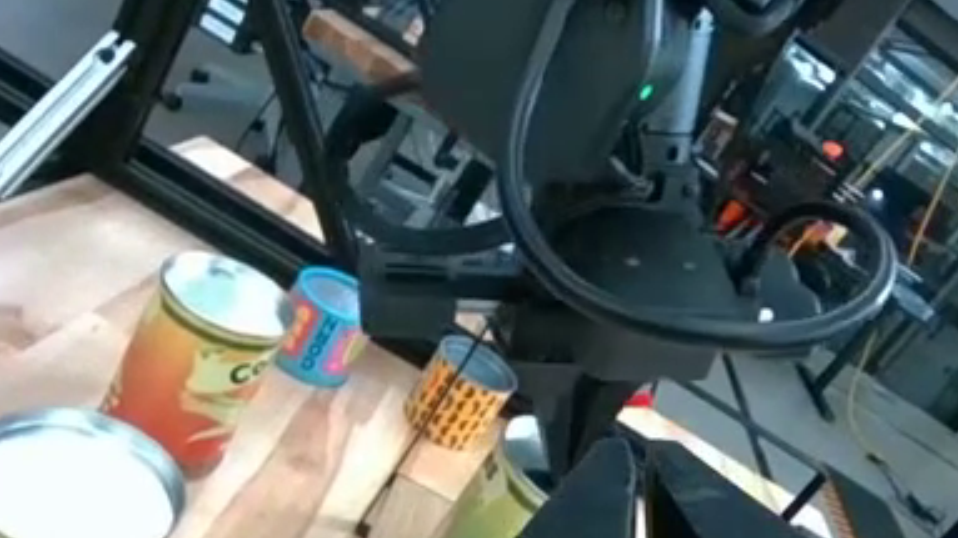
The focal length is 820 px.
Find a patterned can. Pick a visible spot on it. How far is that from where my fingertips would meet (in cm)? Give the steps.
Where the fingertips would meet: at (657, 484), depth ~ 10.9 cm
Patterned can: at (323, 341), depth ~ 54.4 cm
Ahead = object depth - fingertip depth = 54.4 - 10.9 = 43.5 cm
Right of the fingertips ~ -18.1 cm
Down from the fingertips ~ -2.1 cm
Distance = sqrt(ahead**2 + right**2 + down**2) = sqrt(43.5**2 + (-18.1)**2 + (-2.1)**2) = 47.2 cm
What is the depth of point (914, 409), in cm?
453.4
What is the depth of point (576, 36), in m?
0.216
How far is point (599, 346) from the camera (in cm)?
29.8
